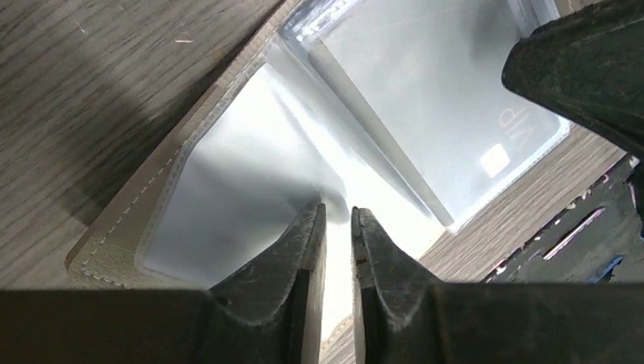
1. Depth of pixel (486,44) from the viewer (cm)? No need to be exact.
14
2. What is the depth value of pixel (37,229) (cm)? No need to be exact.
12
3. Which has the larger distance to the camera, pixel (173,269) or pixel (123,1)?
pixel (173,269)
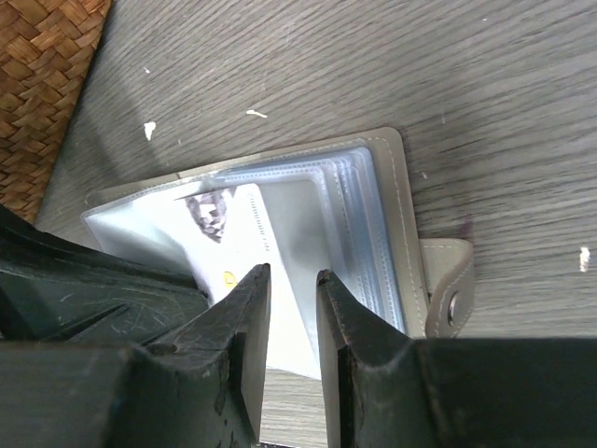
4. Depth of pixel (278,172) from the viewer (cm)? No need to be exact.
14
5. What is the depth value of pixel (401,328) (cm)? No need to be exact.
15
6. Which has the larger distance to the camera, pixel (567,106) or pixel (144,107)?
pixel (144,107)
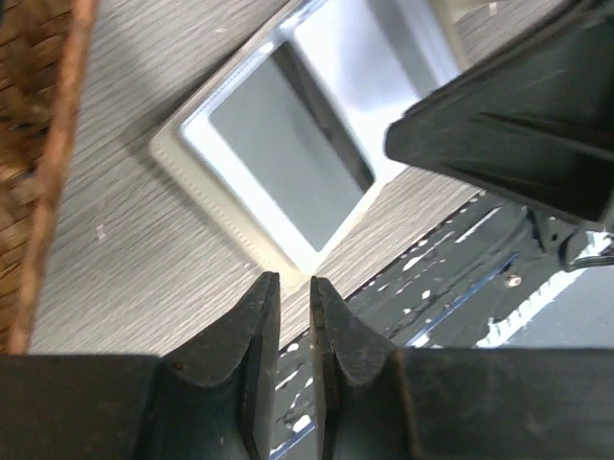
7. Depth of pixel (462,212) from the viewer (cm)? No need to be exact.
29
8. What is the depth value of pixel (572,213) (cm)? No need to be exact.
14
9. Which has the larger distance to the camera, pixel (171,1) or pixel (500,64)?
pixel (171,1)
